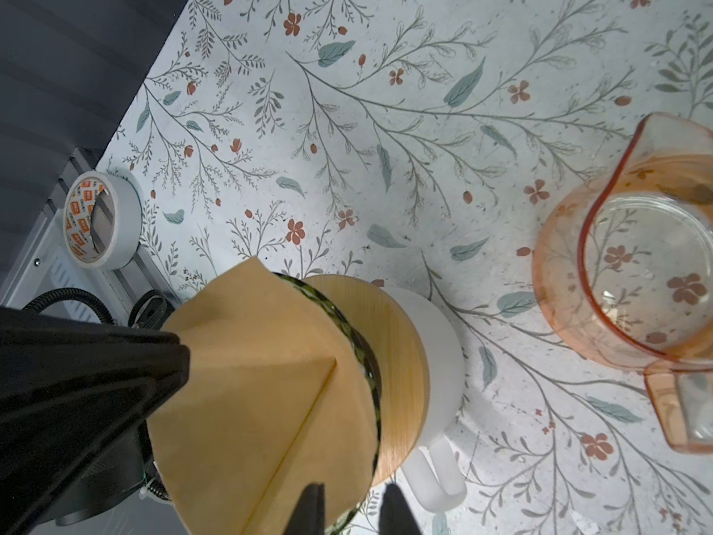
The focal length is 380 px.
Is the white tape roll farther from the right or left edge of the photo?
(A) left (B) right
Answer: (B)
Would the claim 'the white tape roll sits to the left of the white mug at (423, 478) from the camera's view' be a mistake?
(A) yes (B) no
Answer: (B)
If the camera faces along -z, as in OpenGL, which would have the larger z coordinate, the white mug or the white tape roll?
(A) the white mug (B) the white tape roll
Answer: (A)
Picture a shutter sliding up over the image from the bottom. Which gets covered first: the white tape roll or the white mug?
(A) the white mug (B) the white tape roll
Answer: (A)
